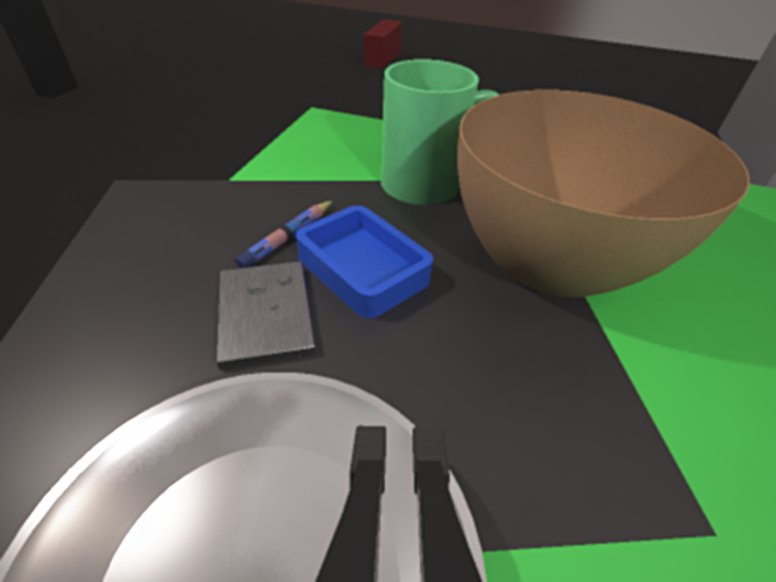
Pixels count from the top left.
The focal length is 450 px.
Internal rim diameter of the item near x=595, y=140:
18 cm
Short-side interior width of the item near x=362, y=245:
5 cm
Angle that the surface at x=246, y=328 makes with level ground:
0°
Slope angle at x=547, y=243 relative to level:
77°
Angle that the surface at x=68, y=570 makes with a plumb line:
59°
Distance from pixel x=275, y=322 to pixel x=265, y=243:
8 cm
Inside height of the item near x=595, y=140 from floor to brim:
9 cm
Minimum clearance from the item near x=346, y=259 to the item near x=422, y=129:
6 cm
